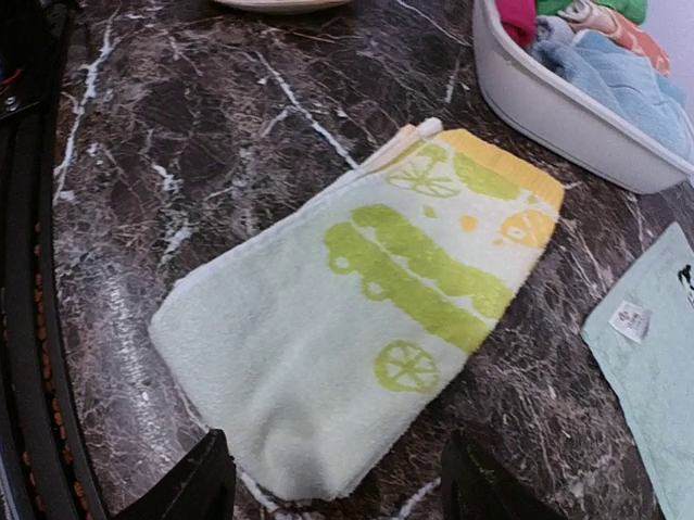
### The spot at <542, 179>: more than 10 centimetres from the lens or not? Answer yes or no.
yes

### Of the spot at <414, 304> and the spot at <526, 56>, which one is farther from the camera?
the spot at <526, 56>

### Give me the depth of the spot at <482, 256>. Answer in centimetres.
20.3 centimetres

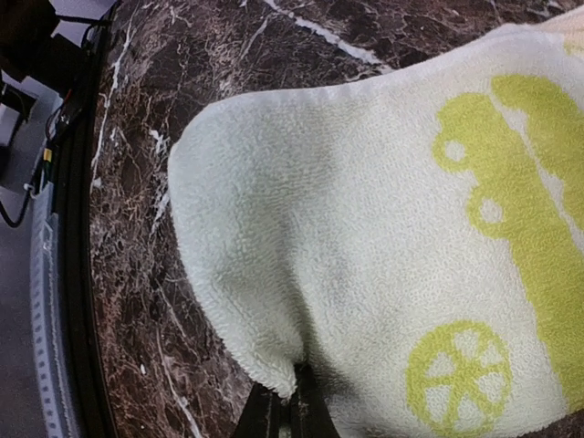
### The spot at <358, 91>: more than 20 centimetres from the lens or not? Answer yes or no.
no

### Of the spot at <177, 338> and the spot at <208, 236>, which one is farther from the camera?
the spot at <177, 338>

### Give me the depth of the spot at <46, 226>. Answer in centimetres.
23.6 centimetres

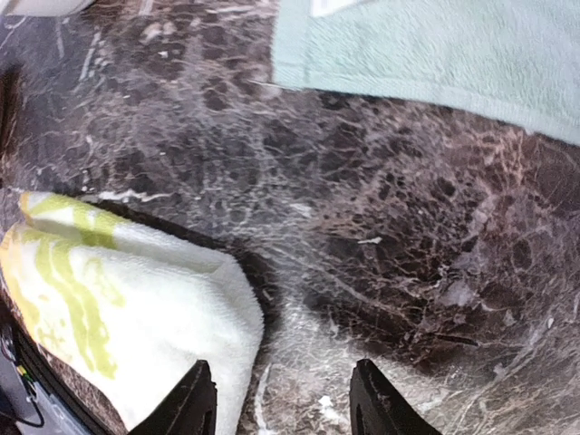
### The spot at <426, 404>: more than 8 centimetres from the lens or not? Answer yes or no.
yes

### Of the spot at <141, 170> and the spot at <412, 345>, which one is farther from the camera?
the spot at <141, 170>

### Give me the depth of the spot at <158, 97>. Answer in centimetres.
14.8 centimetres

